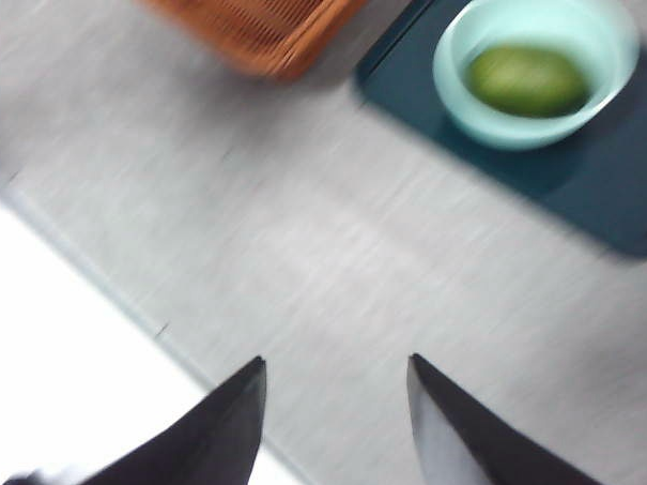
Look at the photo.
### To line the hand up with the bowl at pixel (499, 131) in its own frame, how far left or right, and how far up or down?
111mm to the right, then 32mm up.

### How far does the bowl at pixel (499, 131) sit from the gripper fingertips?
Approximately 257mm.

